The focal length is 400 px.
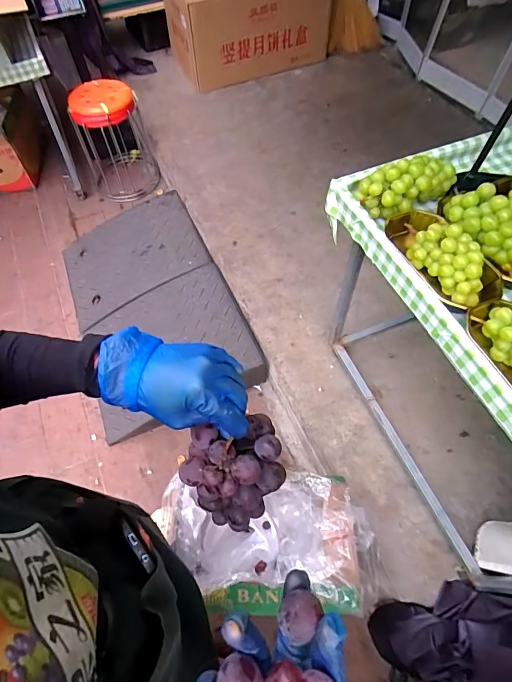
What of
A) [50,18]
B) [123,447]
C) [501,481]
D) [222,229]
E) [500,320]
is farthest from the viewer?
[50,18]

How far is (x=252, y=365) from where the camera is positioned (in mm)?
1316

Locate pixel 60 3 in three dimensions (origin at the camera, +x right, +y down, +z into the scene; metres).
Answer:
(-0.920, -1.593, 1.750)

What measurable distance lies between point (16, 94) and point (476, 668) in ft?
8.815

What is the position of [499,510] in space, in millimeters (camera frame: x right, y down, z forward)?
(653, 453, 1122)

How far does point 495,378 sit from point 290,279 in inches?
40.01

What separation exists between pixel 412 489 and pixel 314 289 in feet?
2.367

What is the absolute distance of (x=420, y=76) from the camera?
2.095 metres

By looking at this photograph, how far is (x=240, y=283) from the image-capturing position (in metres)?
1.482

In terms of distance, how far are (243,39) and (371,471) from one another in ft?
7.041

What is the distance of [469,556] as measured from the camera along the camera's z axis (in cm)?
98.6

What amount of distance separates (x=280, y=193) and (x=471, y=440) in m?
1.182

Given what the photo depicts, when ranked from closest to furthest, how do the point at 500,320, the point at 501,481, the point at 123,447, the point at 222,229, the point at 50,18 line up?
the point at 500,320 < the point at 501,481 < the point at 123,447 < the point at 222,229 < the point at 50,18

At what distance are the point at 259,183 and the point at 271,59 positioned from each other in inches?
36.68

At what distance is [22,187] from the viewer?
1937mm

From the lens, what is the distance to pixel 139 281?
1.570 meters

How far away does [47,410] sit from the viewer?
4.638 feet

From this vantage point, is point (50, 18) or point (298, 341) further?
point (50, 18)

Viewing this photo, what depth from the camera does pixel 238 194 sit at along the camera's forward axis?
5.572 feet

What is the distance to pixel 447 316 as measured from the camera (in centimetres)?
61.8

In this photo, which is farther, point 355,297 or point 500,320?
point 355,297

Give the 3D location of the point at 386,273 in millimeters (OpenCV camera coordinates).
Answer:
(233, -122, 716)

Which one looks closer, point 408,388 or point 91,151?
point 408,388
